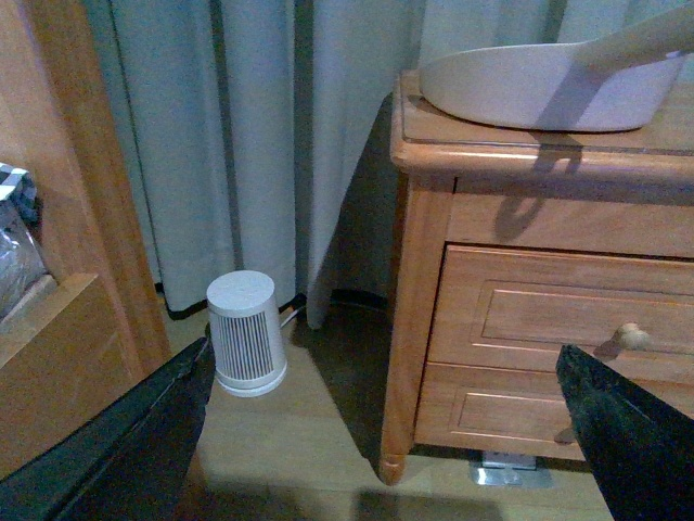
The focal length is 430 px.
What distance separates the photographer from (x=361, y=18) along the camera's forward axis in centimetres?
66.6

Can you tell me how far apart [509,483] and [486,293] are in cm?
38.2

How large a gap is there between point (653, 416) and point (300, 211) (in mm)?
772

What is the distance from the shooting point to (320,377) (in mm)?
814

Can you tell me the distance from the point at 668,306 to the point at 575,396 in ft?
1.273

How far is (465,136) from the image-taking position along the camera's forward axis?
36.4 cm

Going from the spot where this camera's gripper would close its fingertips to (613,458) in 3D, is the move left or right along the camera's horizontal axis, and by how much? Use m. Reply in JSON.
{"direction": "right", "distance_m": 0.043}

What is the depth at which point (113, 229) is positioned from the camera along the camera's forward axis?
34.7cm

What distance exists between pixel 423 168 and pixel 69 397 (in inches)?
12.29

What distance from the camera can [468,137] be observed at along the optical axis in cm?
36.1

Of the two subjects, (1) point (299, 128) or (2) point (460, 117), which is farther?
(1) point (299, 128)

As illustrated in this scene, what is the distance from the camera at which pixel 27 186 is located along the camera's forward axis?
0.293m

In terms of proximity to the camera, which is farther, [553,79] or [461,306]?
[461,306]

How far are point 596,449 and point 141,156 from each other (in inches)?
30.25

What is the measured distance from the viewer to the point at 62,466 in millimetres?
64

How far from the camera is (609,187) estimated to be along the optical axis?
351 mm

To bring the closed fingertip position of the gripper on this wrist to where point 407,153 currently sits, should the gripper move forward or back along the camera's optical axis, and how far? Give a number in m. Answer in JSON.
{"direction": "forward", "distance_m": 0.245}

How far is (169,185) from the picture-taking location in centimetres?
74.1

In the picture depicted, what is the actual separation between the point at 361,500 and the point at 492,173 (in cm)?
49.8

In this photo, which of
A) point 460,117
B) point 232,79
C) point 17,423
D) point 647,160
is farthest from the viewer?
point 232,79

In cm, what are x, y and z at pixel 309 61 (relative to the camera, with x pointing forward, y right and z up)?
(67.0, -5.7, 31.9)

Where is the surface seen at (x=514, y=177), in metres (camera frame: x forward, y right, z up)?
(0.346, 0.135, 0.072)

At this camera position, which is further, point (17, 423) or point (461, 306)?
point (461, 306)

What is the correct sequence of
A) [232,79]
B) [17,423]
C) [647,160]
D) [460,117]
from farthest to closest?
[232,79], [460,117], [647,160], [17,423]

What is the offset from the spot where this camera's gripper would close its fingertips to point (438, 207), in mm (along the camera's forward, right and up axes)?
(273, 71, 72)

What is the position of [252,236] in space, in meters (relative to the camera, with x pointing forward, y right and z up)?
(0.799, -0.174, 0.056)

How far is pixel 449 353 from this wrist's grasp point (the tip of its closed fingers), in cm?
38.1
